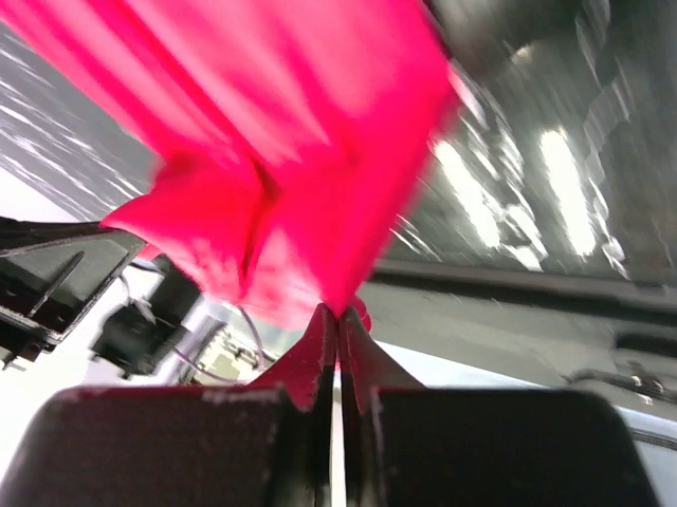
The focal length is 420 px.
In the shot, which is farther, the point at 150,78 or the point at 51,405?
the point at 150,78

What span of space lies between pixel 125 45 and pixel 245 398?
21.0 centimetres

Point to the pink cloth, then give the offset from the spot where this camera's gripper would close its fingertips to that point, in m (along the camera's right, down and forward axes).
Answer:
(276, 138), offset (-0.029, -0.074, 0.041)

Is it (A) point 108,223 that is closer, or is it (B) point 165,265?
(A) point 108,223

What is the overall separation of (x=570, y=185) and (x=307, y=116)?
10.3 centimetres

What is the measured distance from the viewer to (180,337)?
0.544 meters

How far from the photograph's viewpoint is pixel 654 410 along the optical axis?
0.804ft

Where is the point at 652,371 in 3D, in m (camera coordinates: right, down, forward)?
(0.157, 0.057, 0.207)

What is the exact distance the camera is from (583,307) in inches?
8.15

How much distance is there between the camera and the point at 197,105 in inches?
7.74

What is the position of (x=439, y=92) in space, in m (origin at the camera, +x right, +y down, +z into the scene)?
(0.031, -0.054, 0.134)

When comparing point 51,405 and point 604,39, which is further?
point 604,39

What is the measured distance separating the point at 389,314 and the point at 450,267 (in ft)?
0.392

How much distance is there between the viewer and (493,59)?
0.390ft

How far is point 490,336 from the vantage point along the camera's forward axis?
11.20 inches

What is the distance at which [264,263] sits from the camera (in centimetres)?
20.4

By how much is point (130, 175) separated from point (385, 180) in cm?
28.3

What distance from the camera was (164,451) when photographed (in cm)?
3.1
